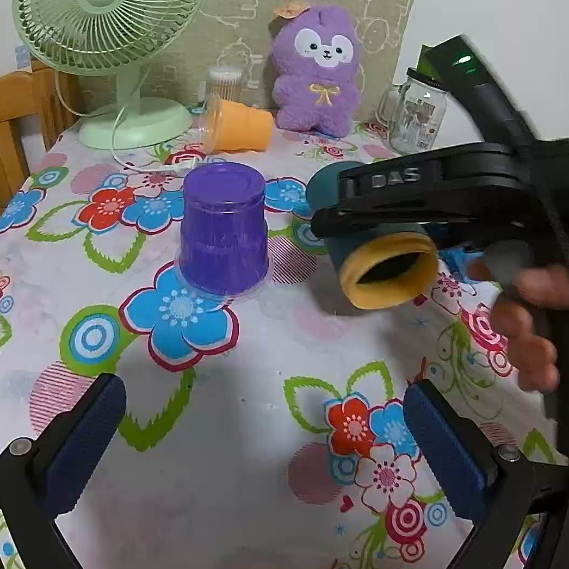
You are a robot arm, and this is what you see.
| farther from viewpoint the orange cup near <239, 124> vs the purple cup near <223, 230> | The orange cup. |
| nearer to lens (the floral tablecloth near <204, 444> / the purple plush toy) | The floral tablecloth. |
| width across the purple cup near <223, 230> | 2.3 inches. |
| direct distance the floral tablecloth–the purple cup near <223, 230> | 5.0 inches. |
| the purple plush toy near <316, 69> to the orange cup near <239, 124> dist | 6.5 inches. |
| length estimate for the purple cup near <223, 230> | 3.7 inches. |
